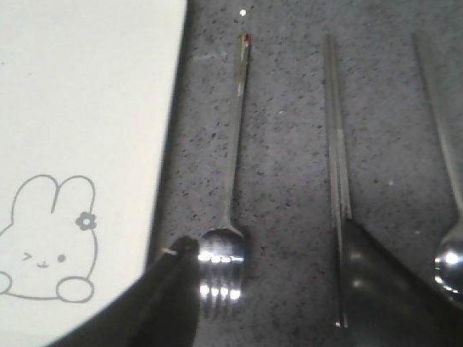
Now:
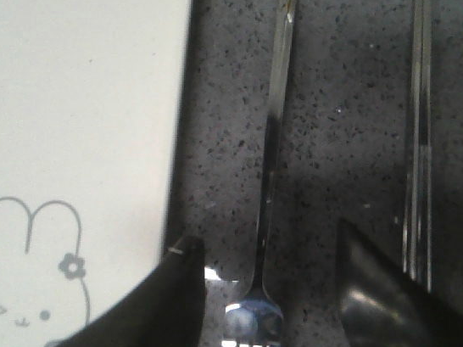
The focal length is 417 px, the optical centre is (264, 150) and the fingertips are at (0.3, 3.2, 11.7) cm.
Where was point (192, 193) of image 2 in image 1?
[178, 169]
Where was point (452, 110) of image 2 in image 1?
[355, 110]
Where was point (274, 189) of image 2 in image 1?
[237, 163]
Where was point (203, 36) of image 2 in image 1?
[188, 71]
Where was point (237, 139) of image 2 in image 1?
[210, 132]
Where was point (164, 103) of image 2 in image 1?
[160, 110]
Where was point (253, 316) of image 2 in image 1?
[222, 239]
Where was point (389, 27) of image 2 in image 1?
[310, 64]
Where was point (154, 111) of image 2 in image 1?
[153, 115]
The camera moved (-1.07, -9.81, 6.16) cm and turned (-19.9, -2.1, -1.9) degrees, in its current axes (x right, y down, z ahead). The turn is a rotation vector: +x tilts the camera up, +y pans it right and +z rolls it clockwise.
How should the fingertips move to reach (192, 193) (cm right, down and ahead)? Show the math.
Same point in image 1: (178, 169)
Lens distortion: small
Without the rotation = (178, 169) rotated by (19.9, 2.1, 1.9) degrees = (192, 18)
Disparity in y = 18 - 193 = -175 px
Pixels from centre = 18 - 150 = -132 px
Depth = (focal length * move down - pixels from centre * move ahead) / disparity = (417 * (-9.81) - (-132) * 6.16) / (-175) = (-4090.77 - (-813.12)) / (-175) = -3277.65 / (-175) = 18.7 cm
Right of the camera = (x - centre x) * depth / focal length = (192 - 264) * 18.7 / 417 = -3.2 cm
Down from the camera = (y - centre y) * depth / focal length = (193 - 150) * 18.7 / 417 = 1.9 cm
Offset = (right, down, depth) - fingertips = (-3.2, 1.9, 18.7) - (0.3, 3.2, 11.7) = (-3.5, -1.3, 7.0) cm
If I closed now, would that point be between the fingertips? no
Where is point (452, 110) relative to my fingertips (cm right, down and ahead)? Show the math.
Same point in image 1: (355, 110)
Lens distortion: small
Without the rotation = (355, 110) rotated by (19.9, 2.1, 1.9) degrees = (385, -45)
Disparity in y = -45 - 110 = -155 px
Pixels from centre = -45 - 150 = -195 px
Depth = (focal length * move down - pixels from centre * move ahead) / disparity = (417 * (-9.81) - (-195) * 6.16) / (-155) = (-4090.77 - (-1201.2)) / (-155) = -2889.57 / (-155) = 18.6 cm
Right of the camera = (x - centre x) * depth / focal length = (452 - 264) * 18.6 / 417 = 8.4 cm
Down from the camera = (y - centre y) * depth / focal length = (110 - 150) * 18.6 / 417 = -1.8 cm
Offset = (right, down, depth) - fingertips = (8.4, -1.8, 18.6) - (0.3, 3.2, 11.7) = (8.1, -5.0, 6.9) cm
If I closed now, would that point be between the fingertips? no
